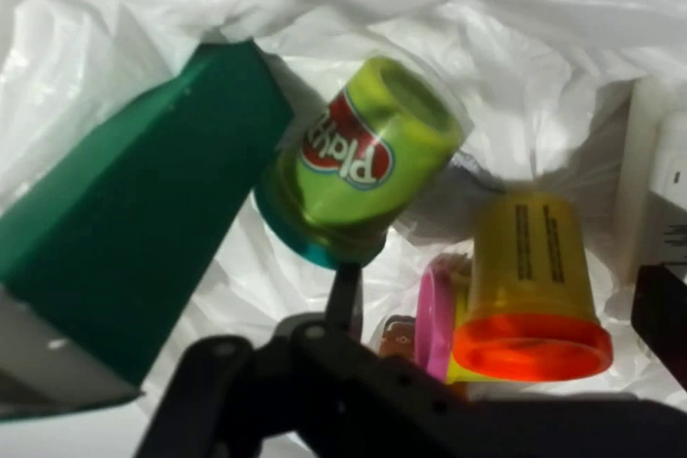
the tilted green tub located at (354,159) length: 6.6 cm
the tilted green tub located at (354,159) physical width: 3.8 cm
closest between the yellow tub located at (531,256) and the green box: the green box
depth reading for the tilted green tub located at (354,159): 14.8 cm
